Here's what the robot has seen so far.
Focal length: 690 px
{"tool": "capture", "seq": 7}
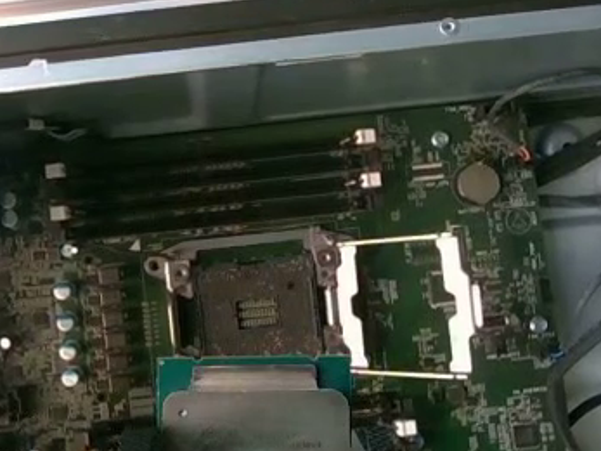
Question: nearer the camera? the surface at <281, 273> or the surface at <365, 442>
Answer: surface at <365, 442>

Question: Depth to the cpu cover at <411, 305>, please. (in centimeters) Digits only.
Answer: 34.4

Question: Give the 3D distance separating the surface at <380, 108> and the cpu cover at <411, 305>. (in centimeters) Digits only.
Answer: 9.7

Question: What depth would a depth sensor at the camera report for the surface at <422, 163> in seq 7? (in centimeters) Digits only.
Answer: 34.7

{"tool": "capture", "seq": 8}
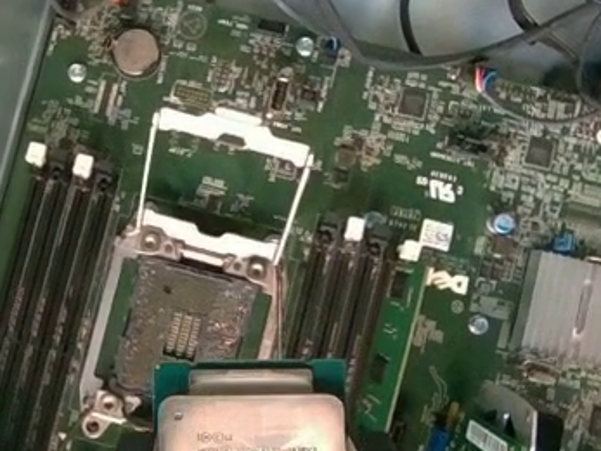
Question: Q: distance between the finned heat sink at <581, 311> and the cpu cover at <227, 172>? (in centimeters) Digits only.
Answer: 15.8

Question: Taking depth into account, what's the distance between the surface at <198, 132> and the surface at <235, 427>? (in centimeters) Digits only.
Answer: 16.4

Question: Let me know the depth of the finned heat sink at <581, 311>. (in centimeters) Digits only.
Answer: 30.1

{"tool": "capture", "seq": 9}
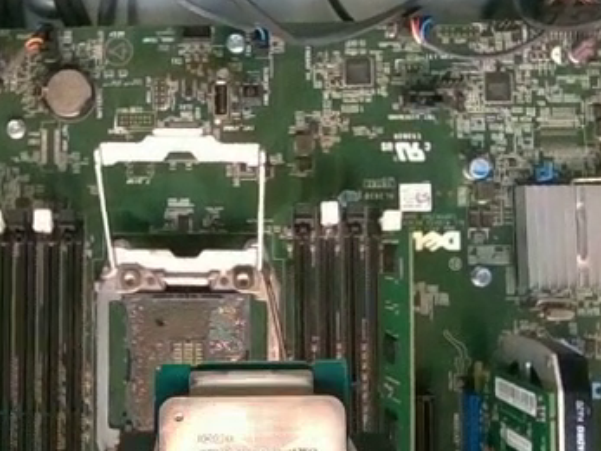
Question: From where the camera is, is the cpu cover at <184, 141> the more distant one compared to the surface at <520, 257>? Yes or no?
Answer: No

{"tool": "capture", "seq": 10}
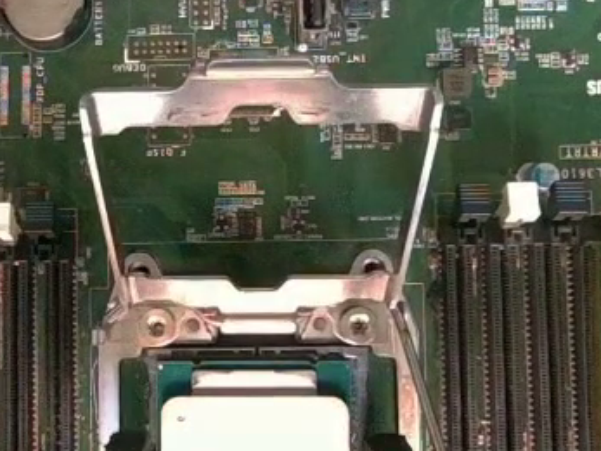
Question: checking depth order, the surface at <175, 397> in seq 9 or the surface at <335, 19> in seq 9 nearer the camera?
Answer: surface at <175, 397> in seq 9

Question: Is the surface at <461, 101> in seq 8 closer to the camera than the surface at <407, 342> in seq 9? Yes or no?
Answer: No

